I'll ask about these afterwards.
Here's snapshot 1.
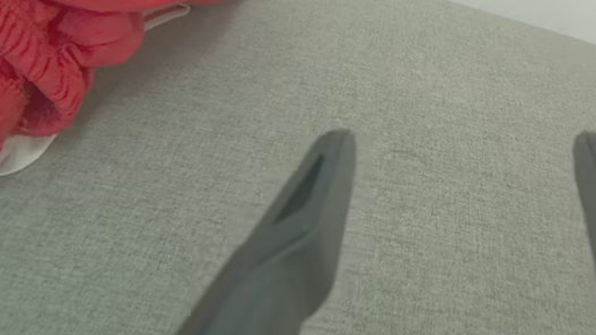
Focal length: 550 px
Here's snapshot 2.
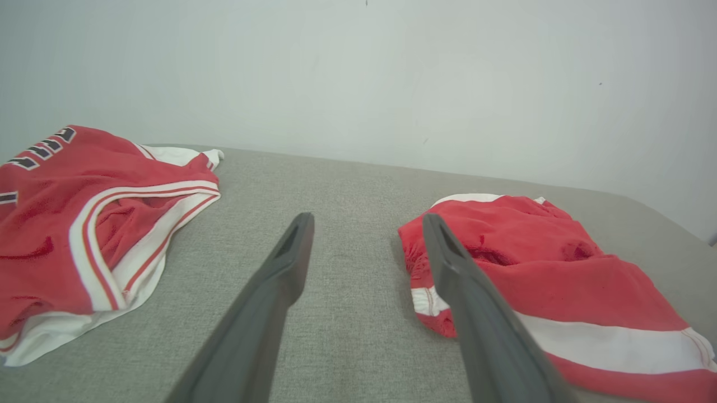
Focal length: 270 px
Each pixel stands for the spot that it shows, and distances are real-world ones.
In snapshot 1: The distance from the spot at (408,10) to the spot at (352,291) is 266 mm.
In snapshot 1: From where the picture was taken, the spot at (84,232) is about 232 mm away.
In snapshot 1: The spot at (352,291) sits 220 mm from the camera.
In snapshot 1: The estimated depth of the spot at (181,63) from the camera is 311 mm.
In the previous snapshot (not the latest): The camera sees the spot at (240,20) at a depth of 355 mm.
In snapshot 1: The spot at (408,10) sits 414 mm from the camera.
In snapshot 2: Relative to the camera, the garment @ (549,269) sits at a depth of 204 mm.
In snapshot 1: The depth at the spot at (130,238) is 232 mm.
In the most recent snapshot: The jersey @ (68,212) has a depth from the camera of 207 mm.
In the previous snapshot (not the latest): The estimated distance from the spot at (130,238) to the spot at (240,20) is 173 mm.
